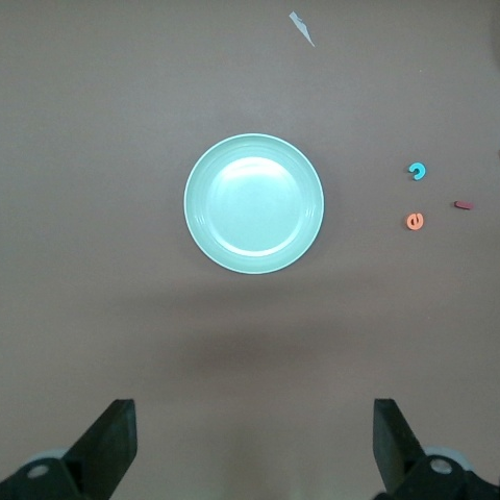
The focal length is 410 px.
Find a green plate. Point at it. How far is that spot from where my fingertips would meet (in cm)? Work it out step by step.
Where the fingertips would meet: at (256, 407), depth ≈ 16.4 cm
Green plate: at (254, 203), depth ≈ 59.4 cm
Forward = object depth - fingertip depth = 59.4 - 16.4 = 43.0 cm
Right of the fingertips ≈ -2.9 cm
Down from the fingertips ≈ -13.7 cm
Straight-line distance = √(forward² + right² + down²) = √(43.0² + (-2.9)² + (-13.7)²) = 45.2 cm
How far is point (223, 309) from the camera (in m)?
0.618
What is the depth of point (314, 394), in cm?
64.9
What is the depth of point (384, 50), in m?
0.578
